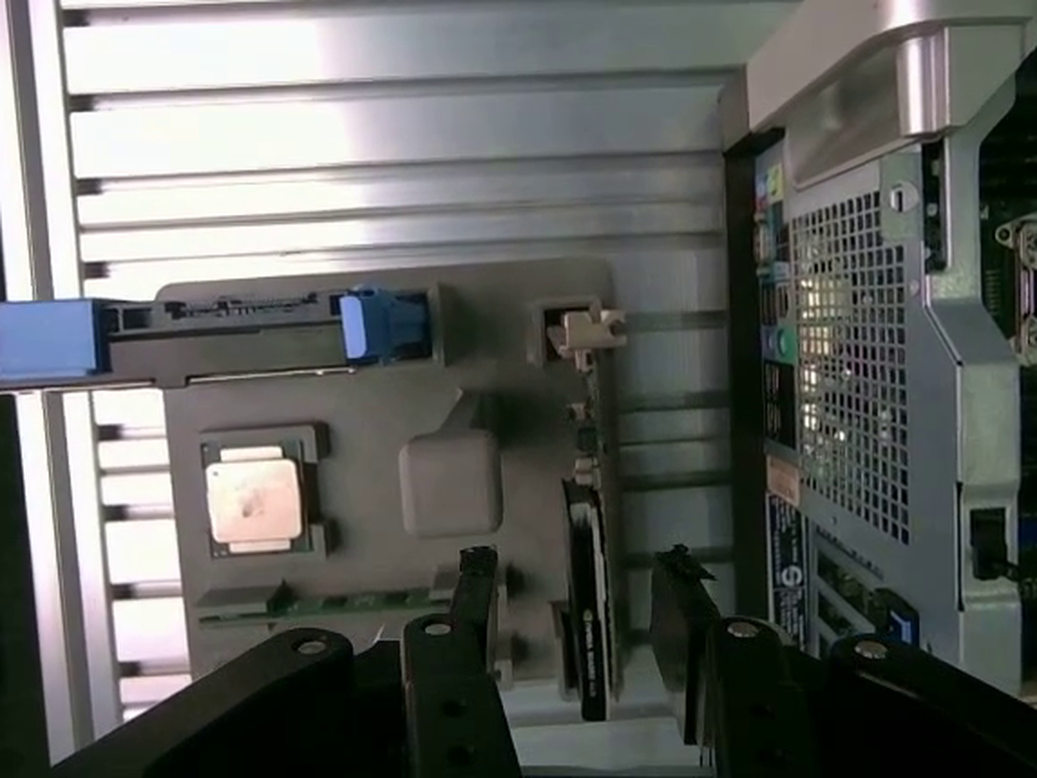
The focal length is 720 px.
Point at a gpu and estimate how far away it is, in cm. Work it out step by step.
Location: (594, 570)
Edge pixels: (586, 485), (592, 720)
Apparent size = √((592 - 586)² + (720 - 485)²) = 235 px
Actual size ≈ 9.5 cm
Depth = focal length · actual size / apparent size = 720 · 9.5 / 235 = 29.1 cm
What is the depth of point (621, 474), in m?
0.358
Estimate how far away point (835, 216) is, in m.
0.257
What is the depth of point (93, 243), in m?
0.346
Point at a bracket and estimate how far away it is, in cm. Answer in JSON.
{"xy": [585, 330], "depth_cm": 22.5}
